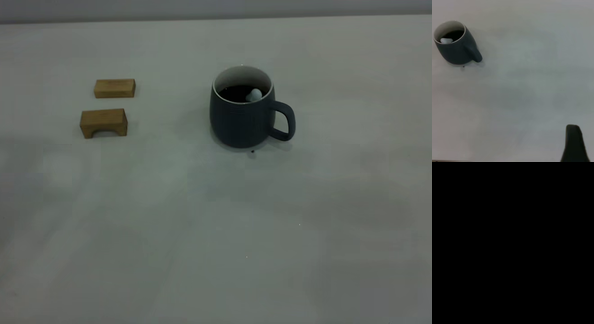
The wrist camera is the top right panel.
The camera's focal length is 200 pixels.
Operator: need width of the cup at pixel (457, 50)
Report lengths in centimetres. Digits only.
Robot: 9.1
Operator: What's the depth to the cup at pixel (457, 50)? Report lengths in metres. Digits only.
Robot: 0.511
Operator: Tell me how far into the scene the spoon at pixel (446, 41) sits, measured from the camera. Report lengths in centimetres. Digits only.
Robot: 51.2
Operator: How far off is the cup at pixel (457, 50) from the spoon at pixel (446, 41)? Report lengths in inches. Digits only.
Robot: 1.4
